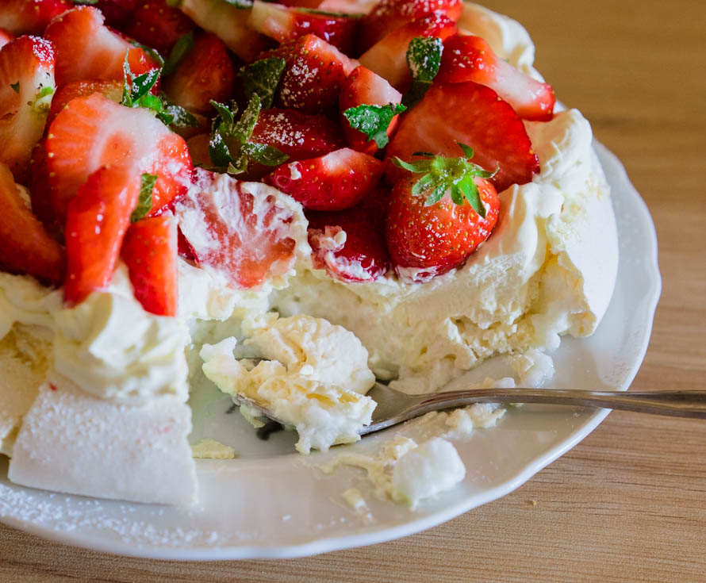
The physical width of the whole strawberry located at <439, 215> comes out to 2.7 centimetres.
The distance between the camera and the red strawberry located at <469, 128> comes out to 30.7 centimetres.
